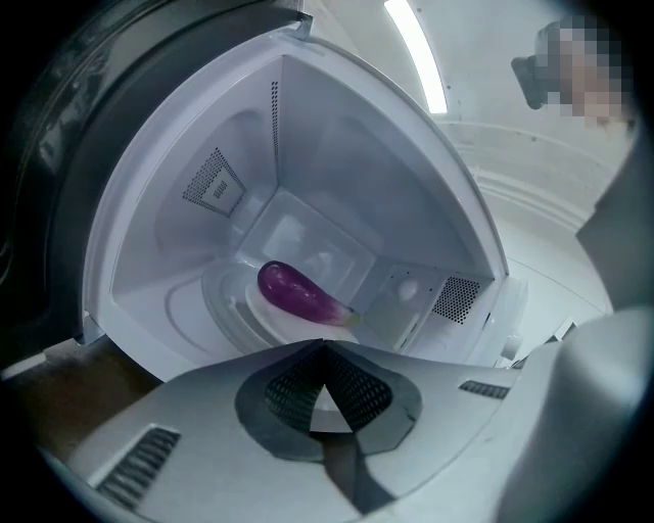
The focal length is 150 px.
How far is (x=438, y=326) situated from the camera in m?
0.160

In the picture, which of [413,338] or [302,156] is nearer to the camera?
[302,156]

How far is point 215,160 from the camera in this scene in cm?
10.8

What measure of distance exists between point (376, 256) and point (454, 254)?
0.203 metres

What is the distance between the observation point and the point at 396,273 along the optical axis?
273 millimetres

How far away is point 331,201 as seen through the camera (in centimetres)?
25.3

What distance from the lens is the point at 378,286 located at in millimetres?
299

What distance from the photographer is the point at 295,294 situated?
0.153 m

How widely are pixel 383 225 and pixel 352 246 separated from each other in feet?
0.453

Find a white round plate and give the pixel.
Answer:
[268, 320]

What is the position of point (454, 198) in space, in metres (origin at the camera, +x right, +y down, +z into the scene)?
(0.093, -0.046, 0.089)

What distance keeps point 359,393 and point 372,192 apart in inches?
6.82

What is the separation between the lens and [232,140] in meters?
0.100

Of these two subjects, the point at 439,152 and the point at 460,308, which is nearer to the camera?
the point at 439,152

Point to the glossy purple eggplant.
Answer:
(297,291)

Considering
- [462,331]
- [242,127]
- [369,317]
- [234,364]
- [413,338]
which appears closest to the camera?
[234,364]

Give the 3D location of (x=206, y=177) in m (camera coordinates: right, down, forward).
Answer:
(-0.115, -0.081, 0.114)

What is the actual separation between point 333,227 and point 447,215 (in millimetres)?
243

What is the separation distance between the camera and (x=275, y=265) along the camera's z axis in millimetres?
152
